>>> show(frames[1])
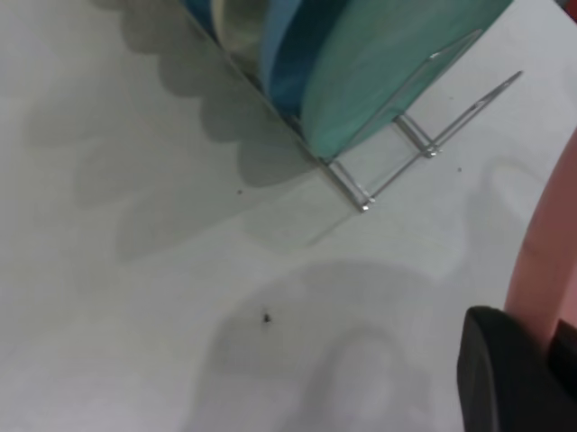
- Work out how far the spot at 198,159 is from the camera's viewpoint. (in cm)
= 32.7
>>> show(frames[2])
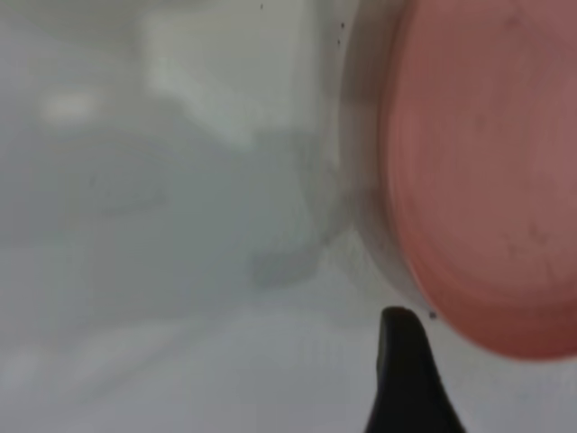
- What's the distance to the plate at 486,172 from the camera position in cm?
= 22.3
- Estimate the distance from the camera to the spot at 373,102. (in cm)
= 20.3
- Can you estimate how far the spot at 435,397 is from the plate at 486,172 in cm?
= 15.3
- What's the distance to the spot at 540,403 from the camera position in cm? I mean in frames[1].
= 8.7
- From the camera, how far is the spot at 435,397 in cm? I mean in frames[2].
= 8.9
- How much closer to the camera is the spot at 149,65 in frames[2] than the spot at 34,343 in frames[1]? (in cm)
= 7.8
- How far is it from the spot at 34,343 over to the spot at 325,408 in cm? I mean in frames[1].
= 14.7
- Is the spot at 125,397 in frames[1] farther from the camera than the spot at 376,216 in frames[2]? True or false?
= true
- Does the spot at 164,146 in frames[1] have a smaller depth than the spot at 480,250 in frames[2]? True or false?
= false
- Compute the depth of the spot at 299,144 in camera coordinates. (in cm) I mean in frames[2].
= 19.8
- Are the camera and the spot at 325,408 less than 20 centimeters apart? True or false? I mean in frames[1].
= false
